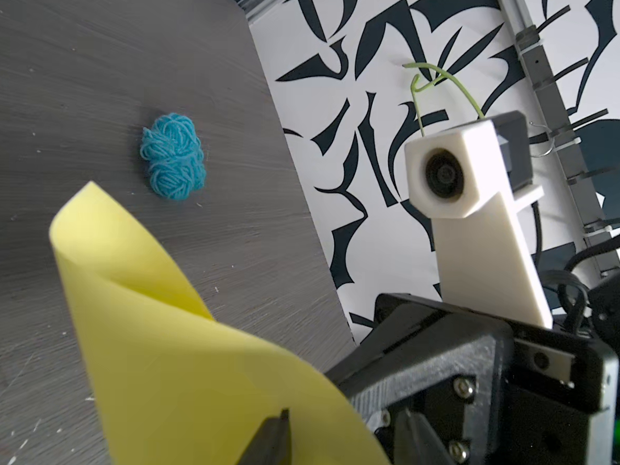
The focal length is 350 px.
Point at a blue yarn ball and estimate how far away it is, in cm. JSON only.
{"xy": [169, 148], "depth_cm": 37.1}
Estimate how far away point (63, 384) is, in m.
0.253
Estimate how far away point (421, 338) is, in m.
0.128
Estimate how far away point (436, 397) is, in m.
0.130
